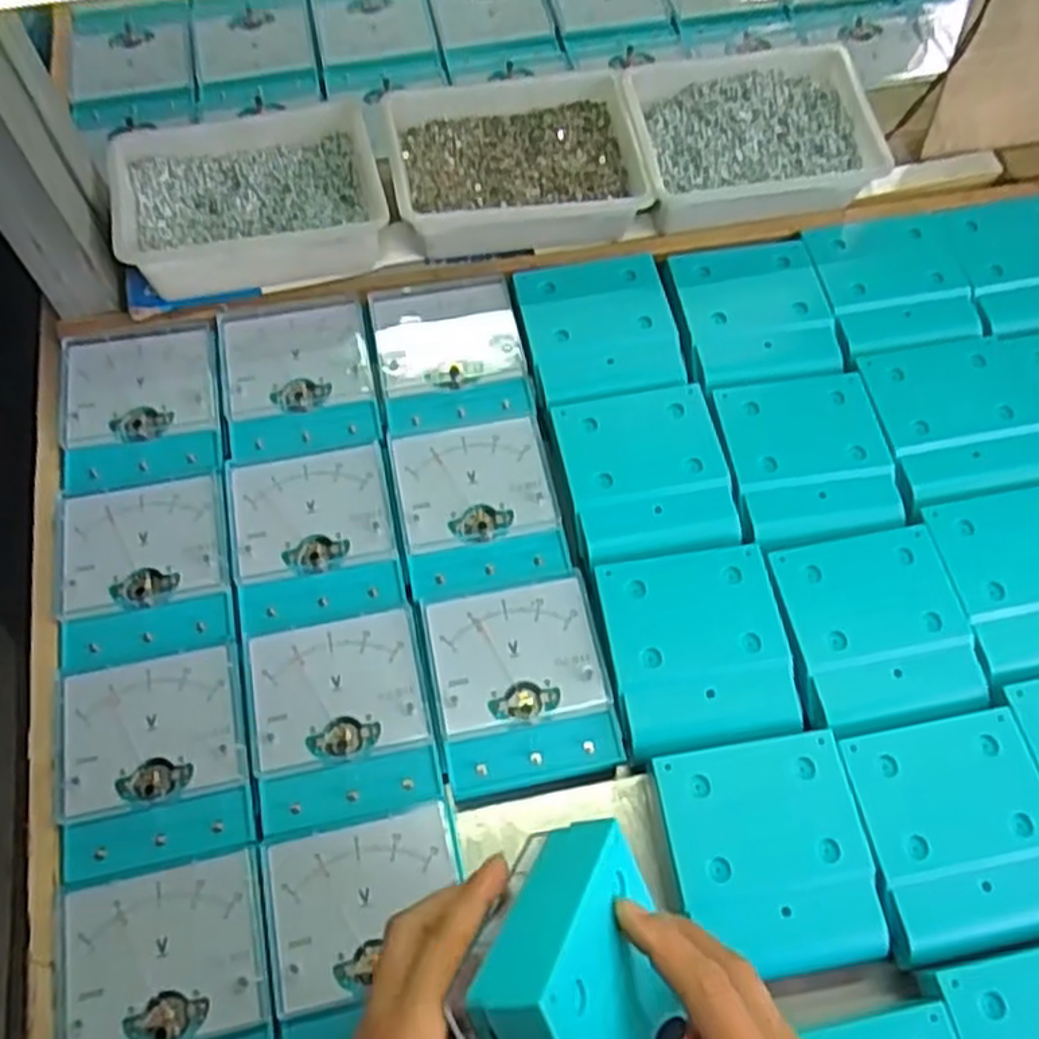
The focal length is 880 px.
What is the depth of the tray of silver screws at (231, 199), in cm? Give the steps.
Opposite edges: (112, 224), (382, 183)
Actual size ≈ 19.3 cm
Size in pixels = √((382 − 112)² + (224 − 183)²) = 273 px
Distance = focal length × actual size ÷ size in pixels = 880 × 19.3 ÷ 273 = 62.2 cm
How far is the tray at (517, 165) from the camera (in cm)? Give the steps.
Opposite edges: (393, 182), (641, 153)
Actual size ≈ 17.9 cm
Size in pixels = √((641 − 393)² + (182 − 153)²) = 250 px
Distance = focal length × actual size ÷ size in pixels = 880 × 17.9 ÷ 250 = 63.0 cm
